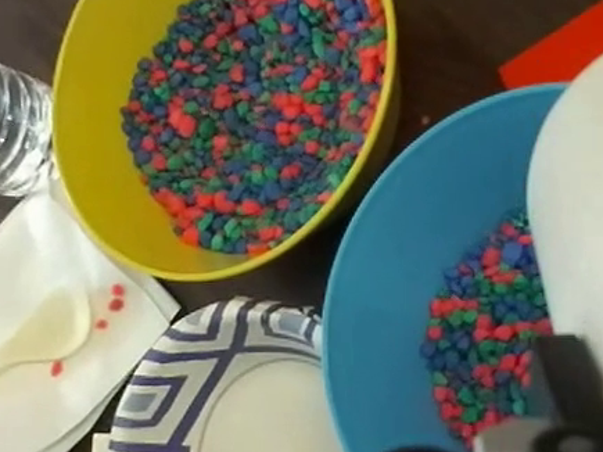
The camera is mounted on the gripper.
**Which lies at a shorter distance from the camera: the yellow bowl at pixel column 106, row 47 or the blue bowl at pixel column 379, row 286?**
The blue bowl.

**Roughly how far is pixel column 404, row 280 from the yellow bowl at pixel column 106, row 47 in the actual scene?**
7.6 inches.

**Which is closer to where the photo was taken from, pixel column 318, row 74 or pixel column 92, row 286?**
Pixel column 318, row 74.

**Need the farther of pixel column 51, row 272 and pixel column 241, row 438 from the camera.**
Pixel column 51, row 272.

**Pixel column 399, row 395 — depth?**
15.7 inches.

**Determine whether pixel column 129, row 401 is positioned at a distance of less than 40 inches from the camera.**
Yes.

